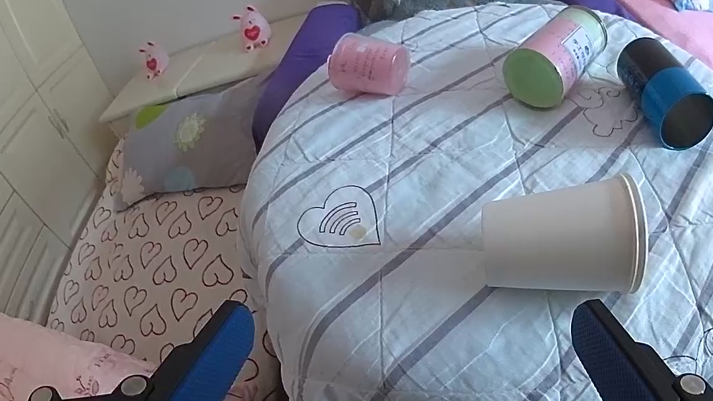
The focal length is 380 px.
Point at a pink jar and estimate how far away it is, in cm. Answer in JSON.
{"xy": [361, 63], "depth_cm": 37.4}
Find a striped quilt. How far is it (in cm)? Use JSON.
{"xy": [416, 372], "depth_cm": 21.2}
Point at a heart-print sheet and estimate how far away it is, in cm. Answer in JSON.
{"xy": [150, 271], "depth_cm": 84.5}
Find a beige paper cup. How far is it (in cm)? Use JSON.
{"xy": [582, 236], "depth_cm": 18.8}
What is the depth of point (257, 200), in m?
0.332
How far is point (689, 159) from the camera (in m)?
0.277
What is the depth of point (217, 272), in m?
0.813
